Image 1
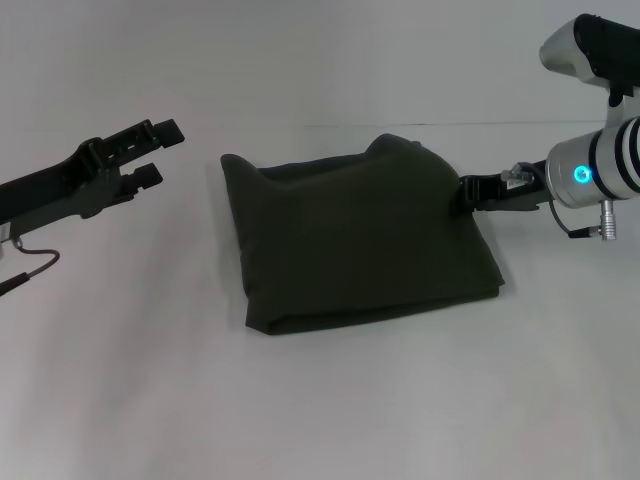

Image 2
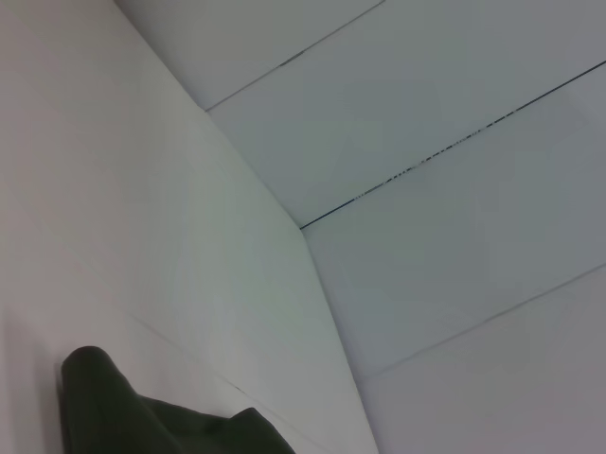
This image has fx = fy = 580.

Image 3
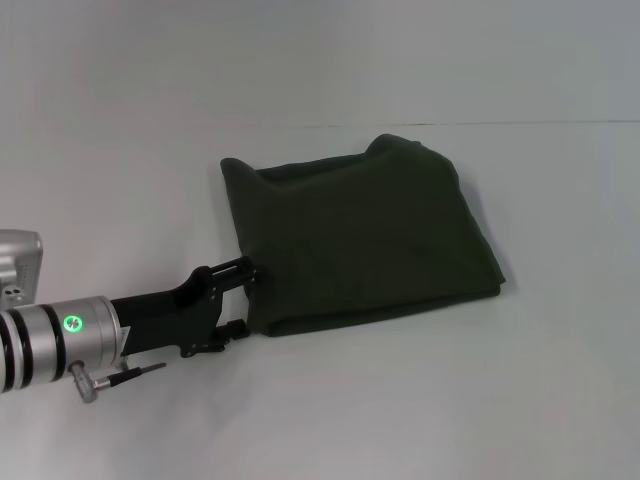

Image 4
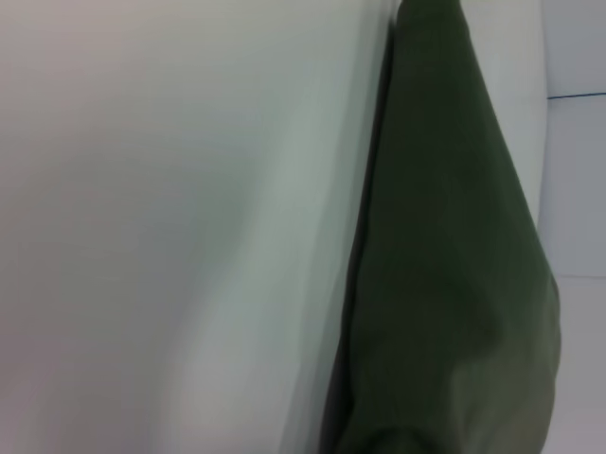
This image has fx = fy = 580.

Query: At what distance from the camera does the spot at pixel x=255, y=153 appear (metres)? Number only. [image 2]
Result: 1.077
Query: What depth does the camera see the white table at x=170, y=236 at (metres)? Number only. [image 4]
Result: 0.131
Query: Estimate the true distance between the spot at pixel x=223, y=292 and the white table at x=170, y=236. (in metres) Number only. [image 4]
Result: 0.026
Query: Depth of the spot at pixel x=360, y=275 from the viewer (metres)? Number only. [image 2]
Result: 1.127
